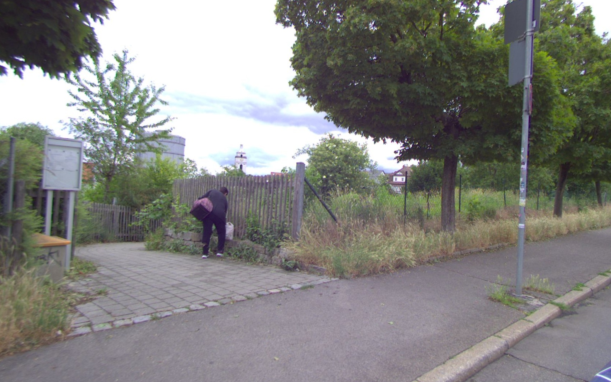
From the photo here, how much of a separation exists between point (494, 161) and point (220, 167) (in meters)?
15.4

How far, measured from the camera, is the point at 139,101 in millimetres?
13203

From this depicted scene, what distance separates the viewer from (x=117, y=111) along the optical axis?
14155mm

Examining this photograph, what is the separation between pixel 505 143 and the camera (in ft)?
25.2

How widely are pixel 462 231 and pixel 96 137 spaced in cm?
1253

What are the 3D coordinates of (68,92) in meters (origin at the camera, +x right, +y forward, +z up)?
(-9.13, 14.65, 3.65)

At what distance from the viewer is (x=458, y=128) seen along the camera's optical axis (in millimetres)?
8642

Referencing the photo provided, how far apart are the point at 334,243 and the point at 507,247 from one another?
5.21 m

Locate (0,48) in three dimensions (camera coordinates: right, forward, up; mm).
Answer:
(-2445, 3029, 1101)

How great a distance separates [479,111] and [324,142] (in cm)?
1667

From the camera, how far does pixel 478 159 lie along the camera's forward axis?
30.3 feet

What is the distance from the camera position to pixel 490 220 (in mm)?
11668

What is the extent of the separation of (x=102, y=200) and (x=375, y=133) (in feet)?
36.6

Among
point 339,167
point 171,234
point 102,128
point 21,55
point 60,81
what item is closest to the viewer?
point 21,55

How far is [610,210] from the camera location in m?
18.9

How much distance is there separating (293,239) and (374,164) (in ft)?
51.4

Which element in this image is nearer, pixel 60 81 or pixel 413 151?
pixel 60 81

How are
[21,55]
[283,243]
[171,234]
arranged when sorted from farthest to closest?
[171,234]
[283,243]
[21,55]

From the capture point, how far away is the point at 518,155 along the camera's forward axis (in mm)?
8098

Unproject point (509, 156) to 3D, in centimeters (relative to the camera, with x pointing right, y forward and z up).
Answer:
(399, 755, 65)

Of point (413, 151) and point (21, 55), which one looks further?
point (413, 151)

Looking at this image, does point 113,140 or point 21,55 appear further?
point 113,140

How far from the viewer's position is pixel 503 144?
24.8ft
